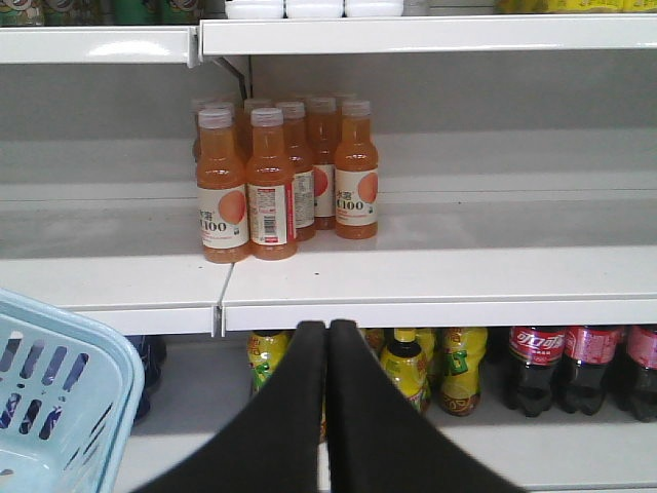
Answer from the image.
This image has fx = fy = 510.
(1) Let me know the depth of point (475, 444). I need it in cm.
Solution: 77.1 cm
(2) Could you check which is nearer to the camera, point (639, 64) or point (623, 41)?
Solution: Point (623, 41)
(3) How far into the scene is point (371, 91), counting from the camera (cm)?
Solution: 84.5 cm
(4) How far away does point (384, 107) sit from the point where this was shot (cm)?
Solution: 85.3 cm
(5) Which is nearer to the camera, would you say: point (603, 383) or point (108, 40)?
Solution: Point (108, 40)
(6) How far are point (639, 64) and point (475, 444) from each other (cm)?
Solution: 65.6 cm
